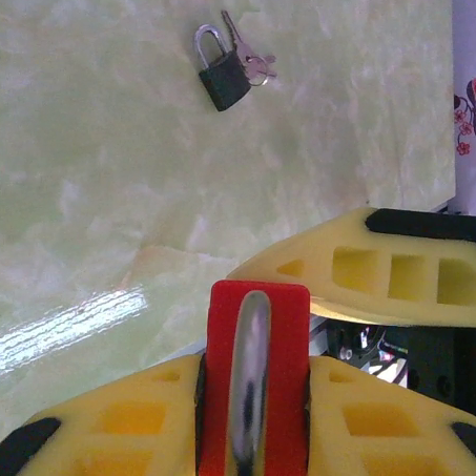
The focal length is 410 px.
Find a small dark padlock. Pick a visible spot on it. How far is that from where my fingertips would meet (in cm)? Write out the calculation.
Where the fingertips would meet: at (253, 352), depth ≈ 9.5 cm
Small dark padlock: at (224, 79), depth ≈ 26.7 cm
Ahead = object depth - fingertip depth = 26.7 - 9.5 = 17.2 cm
Right of the fingertips ≈ -1.7 cm
Down from the fingertips ≈ -12.3 cm
Distance = √(ahead² + right² + down²) = √(17.2² + (-1.7)² + (-12.3)²) = 21.2 cm
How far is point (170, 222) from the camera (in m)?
0.258
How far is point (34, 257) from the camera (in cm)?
20.2
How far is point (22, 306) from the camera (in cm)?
19.9
